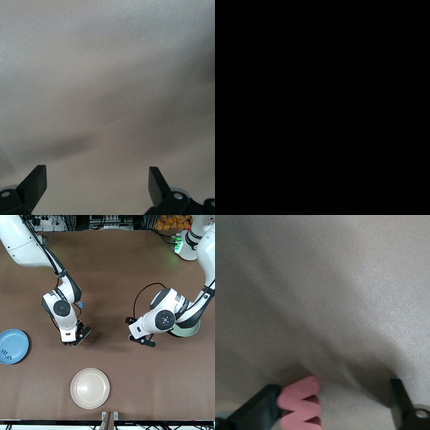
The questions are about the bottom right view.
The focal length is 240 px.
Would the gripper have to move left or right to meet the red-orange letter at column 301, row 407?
Left
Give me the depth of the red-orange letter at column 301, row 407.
About 14.0 cm
